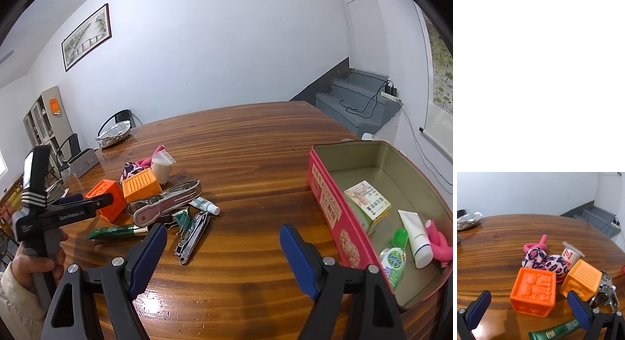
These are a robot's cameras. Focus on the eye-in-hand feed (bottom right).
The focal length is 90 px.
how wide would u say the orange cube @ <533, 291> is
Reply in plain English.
Measured across, the orange cube @ <533, 291> comes to 5.2cm.

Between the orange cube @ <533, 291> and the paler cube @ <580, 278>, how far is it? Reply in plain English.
The segment joining the paler cube @ <580, 278> and the orange cube @ <533, 291> has a length of 7.4cm.

